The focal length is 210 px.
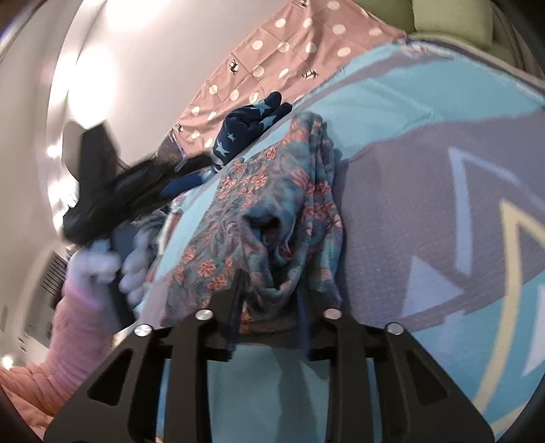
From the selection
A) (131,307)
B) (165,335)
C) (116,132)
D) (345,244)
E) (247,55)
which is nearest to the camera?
(165,335)

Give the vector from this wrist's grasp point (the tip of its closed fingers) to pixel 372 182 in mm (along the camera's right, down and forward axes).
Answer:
(79, -67, 17)

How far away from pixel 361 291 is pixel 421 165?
102 mm

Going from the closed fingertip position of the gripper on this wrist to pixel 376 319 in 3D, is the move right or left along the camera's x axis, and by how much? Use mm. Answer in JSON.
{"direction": "right", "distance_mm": 53}

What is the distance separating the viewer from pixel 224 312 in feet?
0.240

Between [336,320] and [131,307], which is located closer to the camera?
[336,320]

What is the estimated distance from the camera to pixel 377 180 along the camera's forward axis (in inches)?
5.65

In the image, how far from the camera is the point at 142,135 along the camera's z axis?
1505 millimetres

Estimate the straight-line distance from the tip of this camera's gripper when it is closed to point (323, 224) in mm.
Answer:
51

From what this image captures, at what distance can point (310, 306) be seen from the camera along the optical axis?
2.98 inches

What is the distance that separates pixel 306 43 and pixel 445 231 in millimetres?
1111

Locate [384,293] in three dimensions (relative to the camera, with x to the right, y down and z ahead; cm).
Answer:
(6.0, 3.8, 9.3)

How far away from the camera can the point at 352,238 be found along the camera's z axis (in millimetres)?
131

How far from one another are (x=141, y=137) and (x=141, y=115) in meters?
0.222

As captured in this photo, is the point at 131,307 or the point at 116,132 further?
the point at 116,132

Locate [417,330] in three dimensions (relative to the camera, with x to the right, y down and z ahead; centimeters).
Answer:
(6.9, 5.0, 6.9)

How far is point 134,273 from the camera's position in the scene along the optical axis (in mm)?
164

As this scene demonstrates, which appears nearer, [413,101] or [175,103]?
[413,101]

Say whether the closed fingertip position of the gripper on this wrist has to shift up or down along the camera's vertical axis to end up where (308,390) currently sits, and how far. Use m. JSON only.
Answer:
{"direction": "down", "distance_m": 0.058}

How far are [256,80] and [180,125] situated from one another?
66.9cm

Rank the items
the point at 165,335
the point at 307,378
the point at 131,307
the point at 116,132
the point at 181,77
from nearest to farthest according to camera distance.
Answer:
the point at 165,335, the point at 307,378, the point at 131,307, the point at 181,77, the point at 116,132

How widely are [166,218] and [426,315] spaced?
123.0 cm

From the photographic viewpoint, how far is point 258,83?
0.962 metres

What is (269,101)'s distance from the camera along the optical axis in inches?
19.49

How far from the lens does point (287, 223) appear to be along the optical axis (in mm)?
110

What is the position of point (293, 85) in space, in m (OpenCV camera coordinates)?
(0.106, -0.612, 0.787)

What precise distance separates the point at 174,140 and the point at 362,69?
1.371 metres
